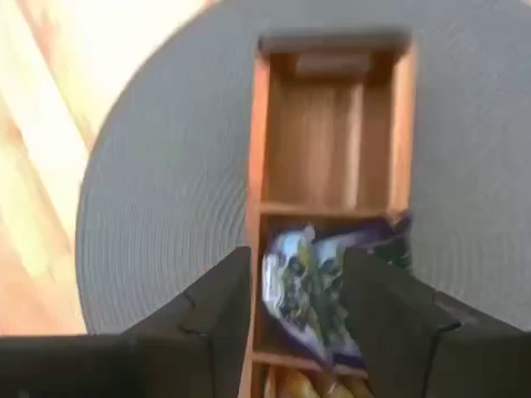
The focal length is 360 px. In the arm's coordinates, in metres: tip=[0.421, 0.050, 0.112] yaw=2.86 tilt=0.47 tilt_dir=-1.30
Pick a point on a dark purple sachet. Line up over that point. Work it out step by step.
Dark purple sachet: pixel (320, 290)
Going straight down, the gripper lands at: (323, 245)
Offset right in the picture ~ 0.000 m
Offset up in the picture ~ -0.020 m
Picture right, in the arm's axes = (cos(yaw), sin(yaw)) = (cos(2.86), sin(2.86)) = (-0.961, 0.278)
Picture up, in the arm's axes = (-sin(yaw), cos(yaw)) = (-0.278, -0.961)
Move = offset right * picture right + offset up * picture up = 0.000 * (-0.961, 0.278) + (-0.020) * (-0.278, -0.961) = (0.006, 0.019) m
Target = tip + move = (0.421, 0.050) + (0.006, 0.019) = (0.427, 0.069) m
Distance to move = sqrt(0.006**2 + 0.019**2) = 0.01992 m
Lined up before moving (within 0.02 m)? 0.01992 < 0.02, so yes
